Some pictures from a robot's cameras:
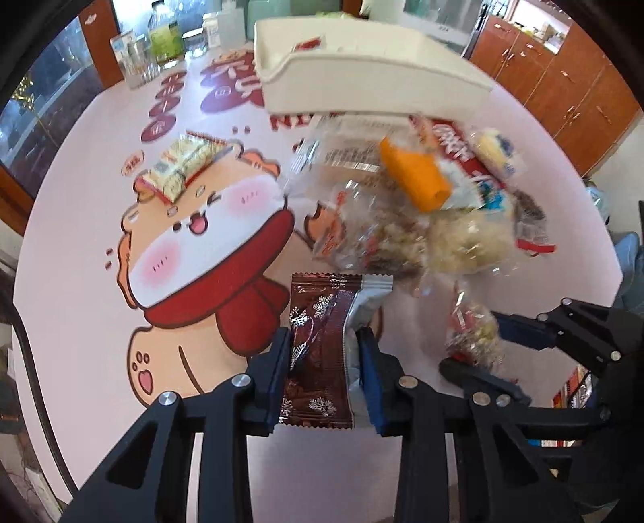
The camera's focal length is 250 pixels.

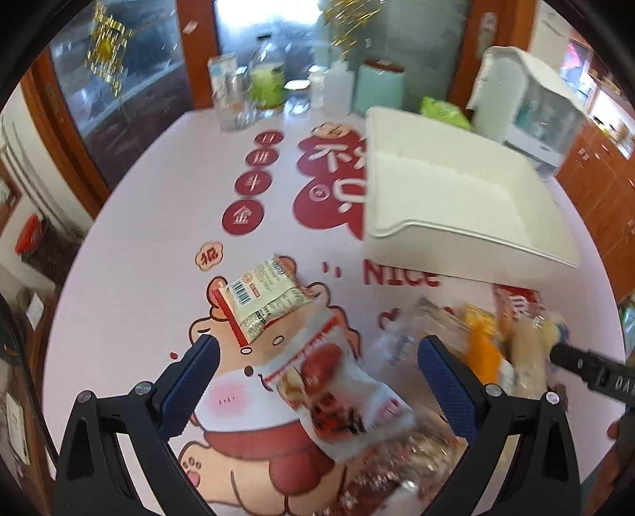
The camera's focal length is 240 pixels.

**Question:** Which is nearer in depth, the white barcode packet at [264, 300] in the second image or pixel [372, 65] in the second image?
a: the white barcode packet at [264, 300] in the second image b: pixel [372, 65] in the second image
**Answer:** a

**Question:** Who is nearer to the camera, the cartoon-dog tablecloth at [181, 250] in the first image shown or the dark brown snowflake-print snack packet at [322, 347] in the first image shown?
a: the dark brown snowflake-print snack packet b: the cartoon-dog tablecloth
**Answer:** a

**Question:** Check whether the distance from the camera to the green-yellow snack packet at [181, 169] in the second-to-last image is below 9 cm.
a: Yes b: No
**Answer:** b

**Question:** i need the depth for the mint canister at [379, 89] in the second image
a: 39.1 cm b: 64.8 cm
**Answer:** a

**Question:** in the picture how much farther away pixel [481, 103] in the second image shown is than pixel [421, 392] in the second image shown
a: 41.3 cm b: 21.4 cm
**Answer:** b

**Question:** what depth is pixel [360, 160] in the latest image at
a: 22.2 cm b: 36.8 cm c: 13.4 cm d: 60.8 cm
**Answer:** b

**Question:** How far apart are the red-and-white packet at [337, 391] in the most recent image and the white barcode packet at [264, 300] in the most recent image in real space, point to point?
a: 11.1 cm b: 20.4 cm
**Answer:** a

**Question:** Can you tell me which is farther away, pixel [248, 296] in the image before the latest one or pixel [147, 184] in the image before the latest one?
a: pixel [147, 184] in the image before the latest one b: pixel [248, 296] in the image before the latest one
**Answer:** a

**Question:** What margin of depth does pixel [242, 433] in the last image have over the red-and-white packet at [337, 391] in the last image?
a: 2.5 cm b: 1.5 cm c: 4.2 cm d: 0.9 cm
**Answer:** a

